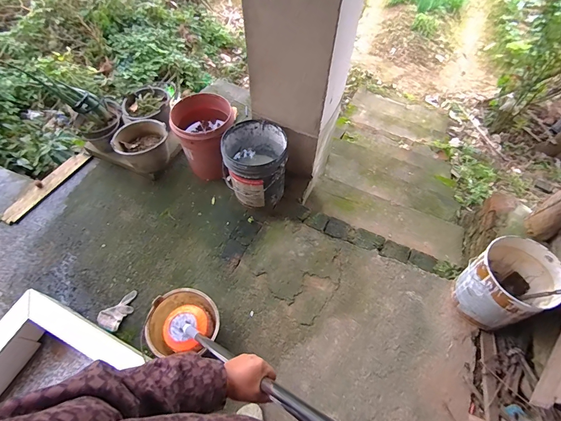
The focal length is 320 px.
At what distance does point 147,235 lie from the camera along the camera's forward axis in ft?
5.385

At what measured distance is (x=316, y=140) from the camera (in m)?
1.568

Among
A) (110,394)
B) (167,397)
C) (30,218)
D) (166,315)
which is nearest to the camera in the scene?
(110,394)

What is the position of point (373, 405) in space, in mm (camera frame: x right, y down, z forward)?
(363, 759, 1234)

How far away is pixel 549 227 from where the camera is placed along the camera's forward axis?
1465mm

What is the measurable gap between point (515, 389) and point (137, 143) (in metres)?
2.099

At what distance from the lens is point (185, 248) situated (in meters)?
1.591

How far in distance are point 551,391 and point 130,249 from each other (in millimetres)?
1759

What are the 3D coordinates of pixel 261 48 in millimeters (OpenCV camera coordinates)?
(-75, -650, 1272)

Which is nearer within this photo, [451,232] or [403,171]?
[451,232]

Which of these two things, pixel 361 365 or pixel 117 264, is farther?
pixel 117 264

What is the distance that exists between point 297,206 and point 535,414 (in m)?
1.287

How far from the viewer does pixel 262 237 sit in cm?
163.1

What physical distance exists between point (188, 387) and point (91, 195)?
1.642m

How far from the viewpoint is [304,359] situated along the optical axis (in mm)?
1312

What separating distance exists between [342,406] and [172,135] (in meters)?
1.630

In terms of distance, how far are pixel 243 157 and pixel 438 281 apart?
1.174 meters

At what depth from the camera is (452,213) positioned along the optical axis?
207.4 centimetres

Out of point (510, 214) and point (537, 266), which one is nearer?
point (537, 266)

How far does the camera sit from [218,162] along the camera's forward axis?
170.8 cm

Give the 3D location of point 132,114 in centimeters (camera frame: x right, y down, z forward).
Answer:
(-85.5, -55.8, 183.7)

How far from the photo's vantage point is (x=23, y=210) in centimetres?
171.3

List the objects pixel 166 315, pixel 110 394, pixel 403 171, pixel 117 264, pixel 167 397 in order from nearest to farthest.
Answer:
pixel 110 394, pixel 167 397, pixel 166 315, pixel 117 264, pixel 403 171
